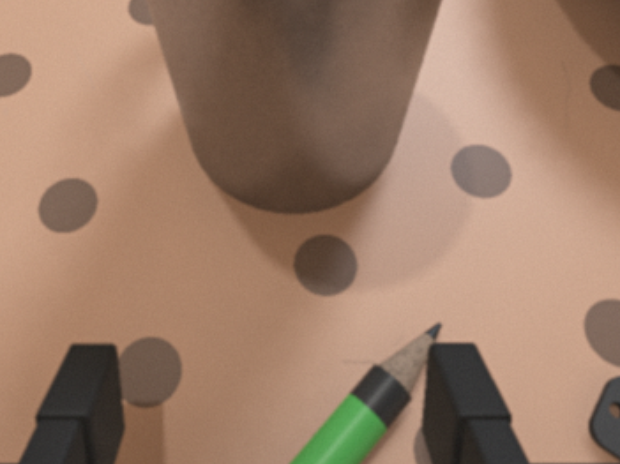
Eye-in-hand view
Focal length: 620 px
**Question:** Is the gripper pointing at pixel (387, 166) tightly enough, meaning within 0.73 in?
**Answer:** Nope.

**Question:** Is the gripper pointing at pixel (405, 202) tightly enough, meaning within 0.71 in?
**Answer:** Nope.

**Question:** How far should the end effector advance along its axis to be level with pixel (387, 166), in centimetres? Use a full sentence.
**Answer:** The approach-axis offset between the TCP and pixel (387, 166) is 6.7 cm.

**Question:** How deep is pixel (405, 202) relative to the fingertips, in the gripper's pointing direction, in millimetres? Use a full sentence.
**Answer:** The forward offset of pixel (405, 202) from the gripper's fingertips along the gripper's pointing direction is 58 mm.

